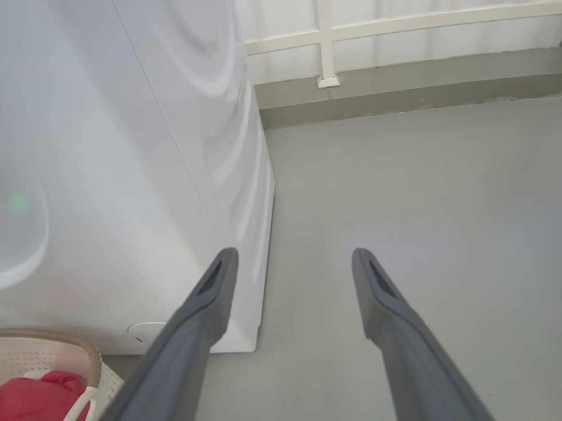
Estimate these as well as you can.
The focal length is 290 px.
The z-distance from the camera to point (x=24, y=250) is 283 millimetres.
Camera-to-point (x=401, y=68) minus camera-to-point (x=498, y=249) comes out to 449 millimetres.
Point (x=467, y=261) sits 462 millimetres from the camera.
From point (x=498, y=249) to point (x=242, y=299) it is 425 millimetres.
